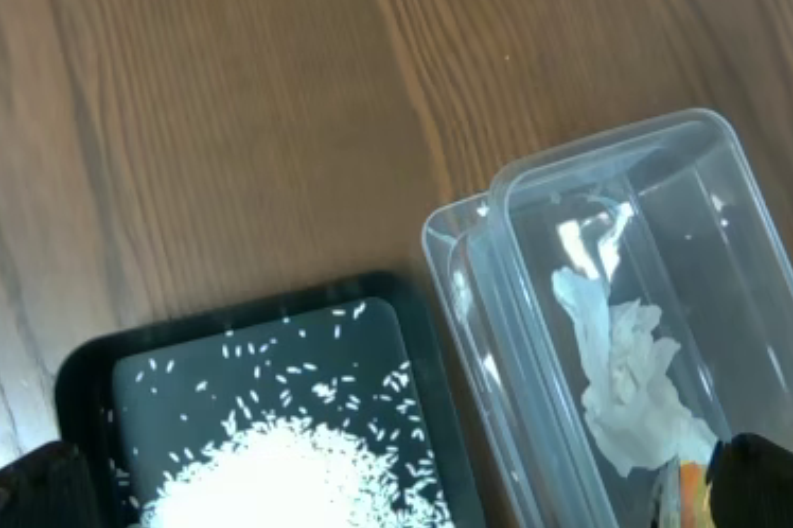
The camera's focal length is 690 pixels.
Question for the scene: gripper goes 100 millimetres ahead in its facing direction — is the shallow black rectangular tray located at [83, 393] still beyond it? Yes.
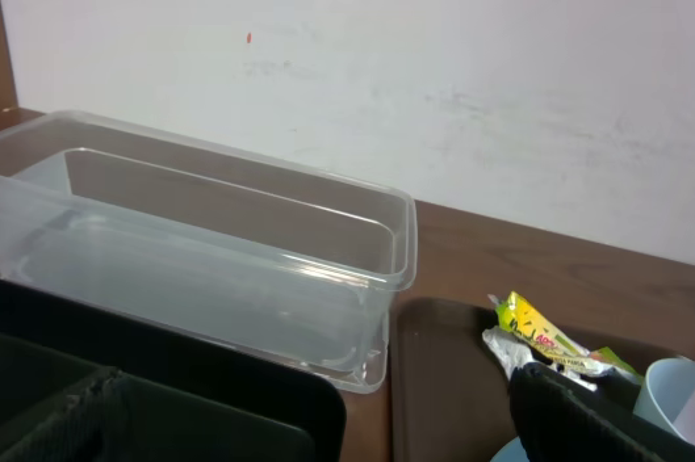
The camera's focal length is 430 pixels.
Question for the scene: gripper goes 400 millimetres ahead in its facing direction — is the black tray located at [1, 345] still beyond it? No.
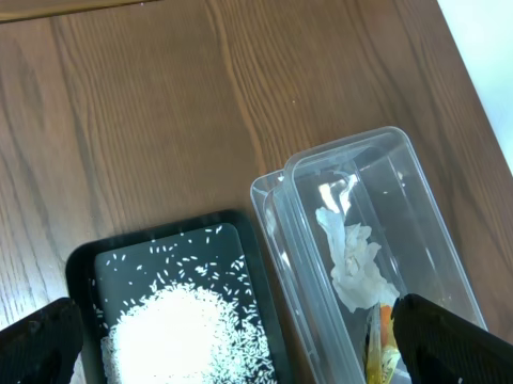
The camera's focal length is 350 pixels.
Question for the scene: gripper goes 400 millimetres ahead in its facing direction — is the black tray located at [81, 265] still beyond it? No.
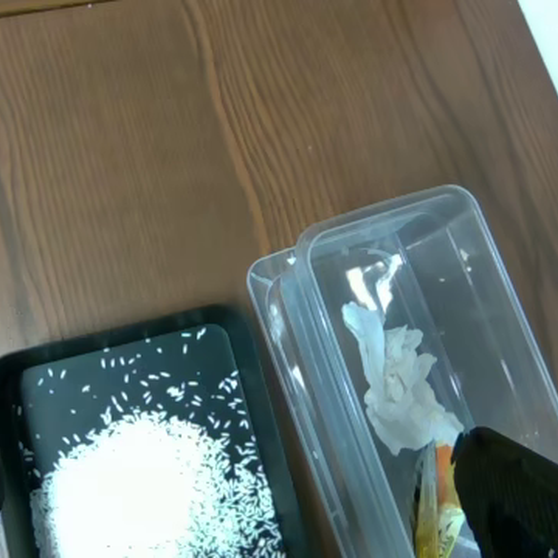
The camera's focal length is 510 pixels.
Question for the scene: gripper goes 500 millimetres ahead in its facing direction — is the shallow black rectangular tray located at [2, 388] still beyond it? No.
